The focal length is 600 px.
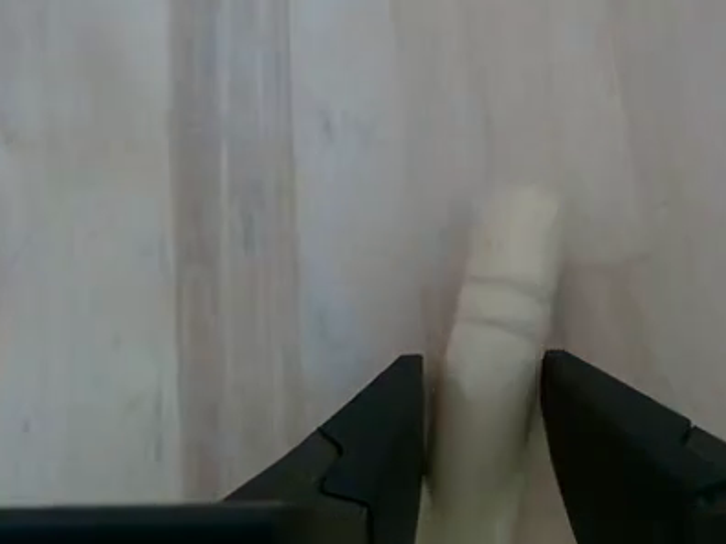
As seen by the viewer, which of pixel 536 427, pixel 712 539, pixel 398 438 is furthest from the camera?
pixel 536 427

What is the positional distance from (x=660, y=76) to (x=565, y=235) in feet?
0.14

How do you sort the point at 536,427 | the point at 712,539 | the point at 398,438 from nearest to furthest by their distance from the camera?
the point at 712,539 → the point at 398,438 → the point at 536,427

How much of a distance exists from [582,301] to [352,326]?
0.149ft

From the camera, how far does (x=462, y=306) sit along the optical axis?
10.3 cm

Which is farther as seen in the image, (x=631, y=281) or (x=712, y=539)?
(x=631, y=281)

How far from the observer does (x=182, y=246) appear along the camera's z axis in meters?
0.12

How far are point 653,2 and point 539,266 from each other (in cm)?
7.3

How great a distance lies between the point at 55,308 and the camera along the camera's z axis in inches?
4.70

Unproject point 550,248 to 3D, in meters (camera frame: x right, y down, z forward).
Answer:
(0.034, -0.004, 0.103)

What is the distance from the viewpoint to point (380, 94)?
0.12 metres

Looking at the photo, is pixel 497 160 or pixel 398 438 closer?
pixel 398 438

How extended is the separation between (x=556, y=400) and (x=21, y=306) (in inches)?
3.96

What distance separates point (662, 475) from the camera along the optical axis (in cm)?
6.0

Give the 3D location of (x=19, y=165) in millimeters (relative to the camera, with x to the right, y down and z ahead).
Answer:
(-68, -21, 125)

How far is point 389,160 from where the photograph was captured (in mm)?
121

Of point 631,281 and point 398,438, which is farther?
point 631,281

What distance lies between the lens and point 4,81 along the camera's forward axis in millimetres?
129

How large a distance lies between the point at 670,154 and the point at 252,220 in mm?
87

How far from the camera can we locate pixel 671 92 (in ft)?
0.40

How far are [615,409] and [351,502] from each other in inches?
1.57

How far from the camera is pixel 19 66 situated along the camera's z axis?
0.424 ft

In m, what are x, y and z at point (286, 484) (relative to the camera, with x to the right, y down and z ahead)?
(-0.008, 0.022, 0.062)
